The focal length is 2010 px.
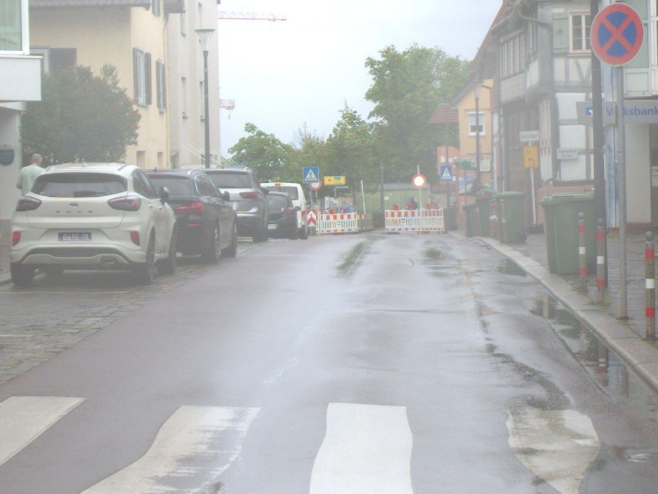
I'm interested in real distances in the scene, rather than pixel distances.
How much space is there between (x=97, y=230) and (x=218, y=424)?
12.6 m

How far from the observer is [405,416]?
12.3m

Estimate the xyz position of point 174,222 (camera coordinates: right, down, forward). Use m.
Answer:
(-2.00, -0.32, 26.01)

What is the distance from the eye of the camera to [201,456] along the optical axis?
10792mm

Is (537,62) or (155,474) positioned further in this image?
(537,62)

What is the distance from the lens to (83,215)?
24.5 metres

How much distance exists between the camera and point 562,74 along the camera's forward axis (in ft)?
191

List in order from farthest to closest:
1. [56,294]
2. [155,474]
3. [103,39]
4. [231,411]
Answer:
[103,39] > [56,294] > [231,411] > [155,474]

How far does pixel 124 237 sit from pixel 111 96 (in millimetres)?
23279

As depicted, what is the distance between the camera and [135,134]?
4749 cm

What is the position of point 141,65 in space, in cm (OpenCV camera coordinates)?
(-523, -502, 5584)

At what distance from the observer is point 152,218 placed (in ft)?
81.0

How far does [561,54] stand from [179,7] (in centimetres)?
1247

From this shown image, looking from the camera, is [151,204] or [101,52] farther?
[101,52]

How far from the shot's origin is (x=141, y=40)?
55.8 m

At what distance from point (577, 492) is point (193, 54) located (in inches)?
2287

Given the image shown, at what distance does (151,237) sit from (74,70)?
78.8ft

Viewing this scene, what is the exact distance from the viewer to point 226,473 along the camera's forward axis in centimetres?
1007

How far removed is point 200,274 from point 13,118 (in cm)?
2058

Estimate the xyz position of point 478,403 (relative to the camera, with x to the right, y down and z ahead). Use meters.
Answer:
(0.95, 0.99, 12.84)

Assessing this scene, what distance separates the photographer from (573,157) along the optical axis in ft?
191

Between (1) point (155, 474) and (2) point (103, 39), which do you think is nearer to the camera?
(1) point (155, 474)

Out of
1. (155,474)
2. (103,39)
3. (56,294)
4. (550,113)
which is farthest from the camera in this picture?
(550,113)
